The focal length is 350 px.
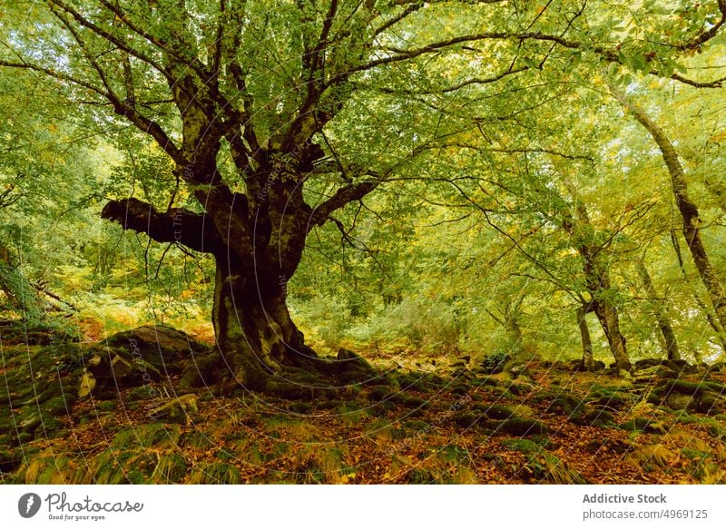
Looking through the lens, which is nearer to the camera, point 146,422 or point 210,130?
point 146,422

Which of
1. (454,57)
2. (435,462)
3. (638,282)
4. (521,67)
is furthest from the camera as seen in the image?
(638,282)

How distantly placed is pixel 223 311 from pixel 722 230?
39.1 ft

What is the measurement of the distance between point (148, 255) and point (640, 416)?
1034 cm

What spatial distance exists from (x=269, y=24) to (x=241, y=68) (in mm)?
795

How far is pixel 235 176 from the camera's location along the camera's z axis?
6.35 metres

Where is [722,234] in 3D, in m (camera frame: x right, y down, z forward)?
(8.71, -0.73, 8.55)

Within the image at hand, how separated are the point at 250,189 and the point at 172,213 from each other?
149 centimetres

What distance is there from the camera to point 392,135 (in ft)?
18.7

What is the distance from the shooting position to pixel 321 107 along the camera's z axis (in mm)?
4805

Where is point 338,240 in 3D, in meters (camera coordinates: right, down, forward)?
(-0.58, -0.59, 8.52)

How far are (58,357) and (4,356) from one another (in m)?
2.28

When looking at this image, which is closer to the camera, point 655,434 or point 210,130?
point 655,434

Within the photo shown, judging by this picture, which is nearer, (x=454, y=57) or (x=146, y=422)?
(x=146, y=422)

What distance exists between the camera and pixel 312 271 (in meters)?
8.62

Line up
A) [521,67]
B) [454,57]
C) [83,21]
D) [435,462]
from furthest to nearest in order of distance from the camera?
[454,57] → [521,67] → [83,21] → [435,462]

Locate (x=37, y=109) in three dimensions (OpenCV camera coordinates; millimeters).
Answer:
(-5235, -2497, 5684)

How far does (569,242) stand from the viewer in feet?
18.9

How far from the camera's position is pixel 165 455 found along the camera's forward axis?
141 inches

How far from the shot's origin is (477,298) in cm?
851

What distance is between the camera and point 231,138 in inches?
231

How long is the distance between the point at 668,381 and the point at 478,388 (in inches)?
141

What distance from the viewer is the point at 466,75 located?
6383mm
